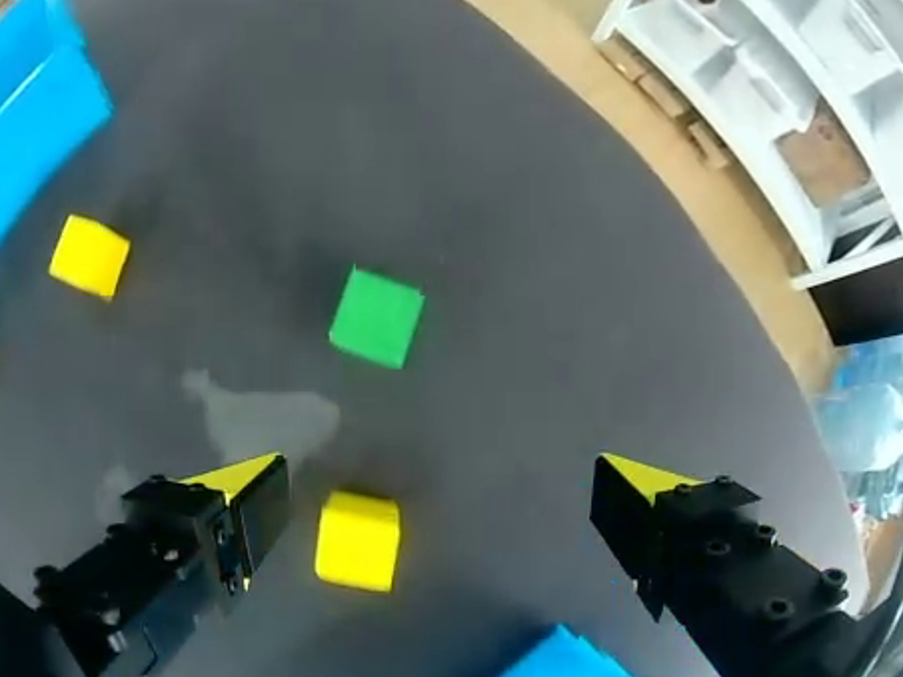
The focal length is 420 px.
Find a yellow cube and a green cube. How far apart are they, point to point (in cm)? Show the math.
Yellow cube: at (356, 548), depth ≈ 13.9 cm
Green cube: at (374, 326), depth ≈ 15.6 cm
Offset across the image ≈ 8.4 cm
Depth offset = 15.6 - 13.9 = 1.7 cm
Total distance = √(offset across the image² + depth offset²) = √(8.4² + 1.7²) = 8.6 cm
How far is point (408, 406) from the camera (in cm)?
17.9
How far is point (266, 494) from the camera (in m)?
0.09
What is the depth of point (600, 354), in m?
0.20
